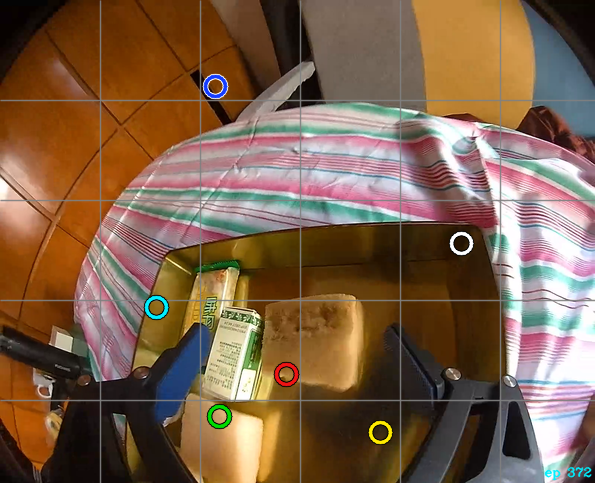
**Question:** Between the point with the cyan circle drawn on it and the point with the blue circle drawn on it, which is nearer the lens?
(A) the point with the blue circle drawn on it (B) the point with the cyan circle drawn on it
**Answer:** B

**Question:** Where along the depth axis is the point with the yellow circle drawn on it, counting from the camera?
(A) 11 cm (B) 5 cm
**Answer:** A

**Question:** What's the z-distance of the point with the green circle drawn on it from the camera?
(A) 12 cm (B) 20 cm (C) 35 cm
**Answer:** A

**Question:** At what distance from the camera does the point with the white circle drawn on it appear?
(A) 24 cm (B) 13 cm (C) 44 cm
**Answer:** B

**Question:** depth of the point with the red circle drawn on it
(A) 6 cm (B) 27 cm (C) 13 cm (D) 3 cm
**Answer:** C

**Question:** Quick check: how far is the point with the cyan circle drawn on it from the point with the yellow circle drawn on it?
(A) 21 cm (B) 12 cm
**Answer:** A

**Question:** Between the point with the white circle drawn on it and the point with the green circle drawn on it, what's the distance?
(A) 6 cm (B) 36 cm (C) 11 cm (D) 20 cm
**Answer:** D

